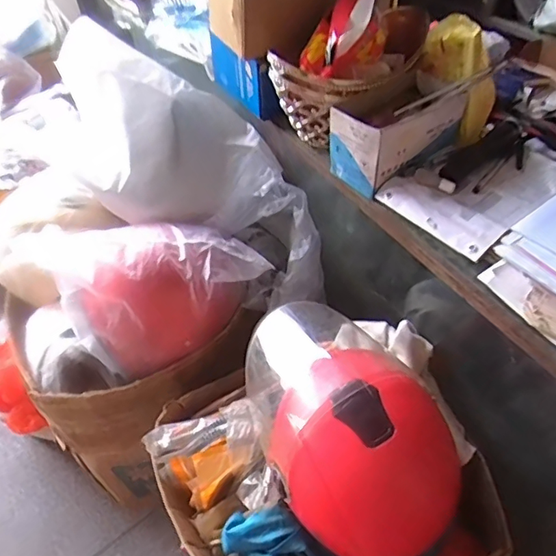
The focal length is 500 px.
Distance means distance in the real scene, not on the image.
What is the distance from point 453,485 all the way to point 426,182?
0.391 meters

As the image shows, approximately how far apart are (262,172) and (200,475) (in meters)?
0.472

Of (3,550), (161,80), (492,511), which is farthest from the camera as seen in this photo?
(3,550)

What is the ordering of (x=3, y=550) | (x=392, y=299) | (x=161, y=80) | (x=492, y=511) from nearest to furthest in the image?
(x=492, y=511) → (x=392, y=299) → (x=161, y=80) → (x=3, y=550)

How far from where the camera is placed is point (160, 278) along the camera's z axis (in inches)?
30.28

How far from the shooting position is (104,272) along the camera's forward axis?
2.490 ft

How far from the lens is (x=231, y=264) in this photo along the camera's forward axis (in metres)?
0.817

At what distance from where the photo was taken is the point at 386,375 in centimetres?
60.6

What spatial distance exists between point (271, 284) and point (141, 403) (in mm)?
311

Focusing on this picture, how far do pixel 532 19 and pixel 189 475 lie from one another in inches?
75.45

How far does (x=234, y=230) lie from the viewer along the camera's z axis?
0.884 metres

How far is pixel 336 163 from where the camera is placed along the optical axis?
0.702 meters

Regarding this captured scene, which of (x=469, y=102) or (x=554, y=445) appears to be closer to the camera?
(x=469, y=102)

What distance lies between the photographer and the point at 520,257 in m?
0.573

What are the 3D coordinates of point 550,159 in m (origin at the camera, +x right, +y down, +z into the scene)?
(0.384, -0.167, 0.705)

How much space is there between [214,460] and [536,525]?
0.683 m

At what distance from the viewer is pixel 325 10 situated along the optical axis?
2.241 feet

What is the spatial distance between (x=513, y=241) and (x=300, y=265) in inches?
15.09

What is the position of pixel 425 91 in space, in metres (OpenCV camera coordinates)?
(0.210, -0.267, 0.716)

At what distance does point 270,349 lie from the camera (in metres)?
0.706

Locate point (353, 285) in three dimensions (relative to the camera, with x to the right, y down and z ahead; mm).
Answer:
(139, 14, 918)

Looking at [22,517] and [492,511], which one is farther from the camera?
[22,517]

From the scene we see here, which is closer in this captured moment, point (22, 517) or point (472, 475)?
point (472, 475)
